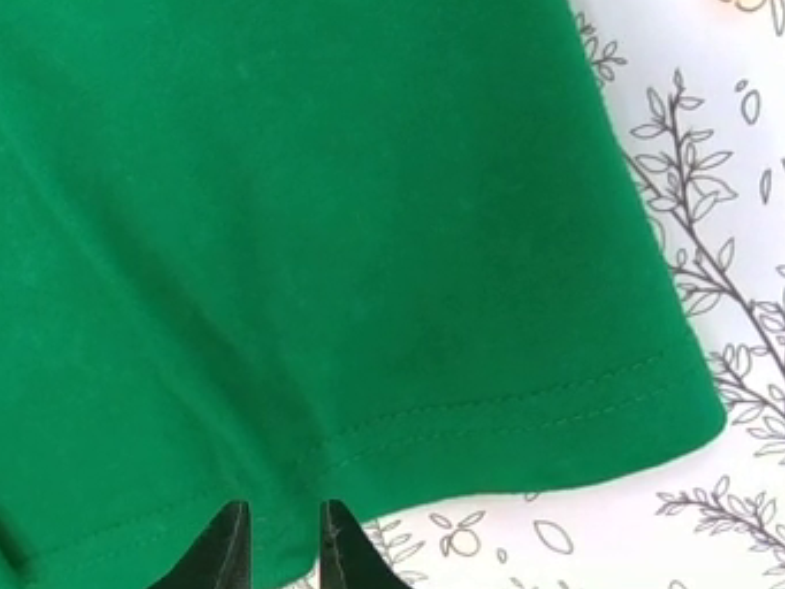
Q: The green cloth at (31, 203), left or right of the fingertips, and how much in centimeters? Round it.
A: left by 5 centimeters
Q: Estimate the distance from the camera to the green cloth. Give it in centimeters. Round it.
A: 18 centimeters
